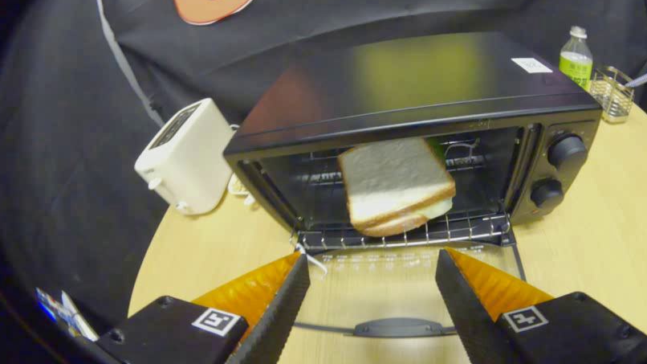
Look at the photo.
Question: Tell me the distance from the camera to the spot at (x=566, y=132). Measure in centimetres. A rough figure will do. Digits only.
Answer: 12

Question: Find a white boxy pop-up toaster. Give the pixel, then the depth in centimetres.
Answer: (x=186, y=156), 41 centimeters

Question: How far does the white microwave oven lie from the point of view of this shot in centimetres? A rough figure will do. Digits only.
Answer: can't see any white microwave oven

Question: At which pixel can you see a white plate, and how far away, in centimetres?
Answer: can't see any white plate

